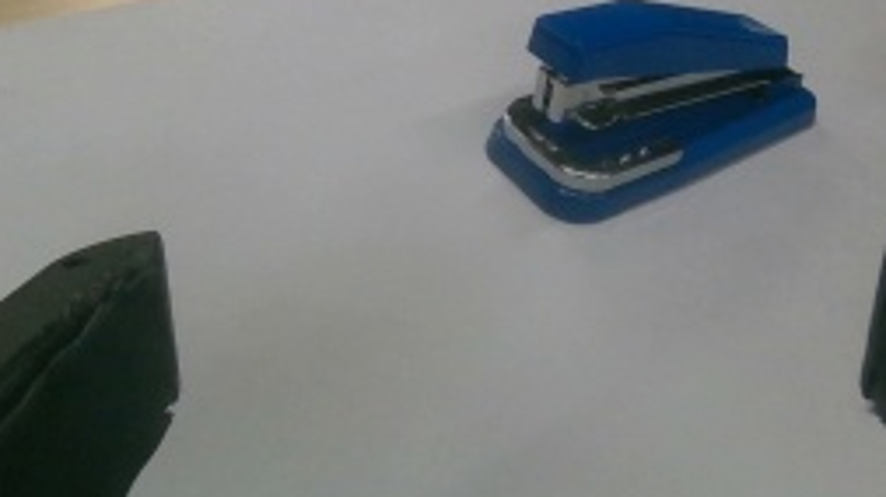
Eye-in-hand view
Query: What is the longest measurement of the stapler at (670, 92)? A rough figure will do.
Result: 115 mm.
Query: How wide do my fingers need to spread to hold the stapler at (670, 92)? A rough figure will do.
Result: 68 mm.
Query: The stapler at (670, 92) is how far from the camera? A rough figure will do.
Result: 271 mm.
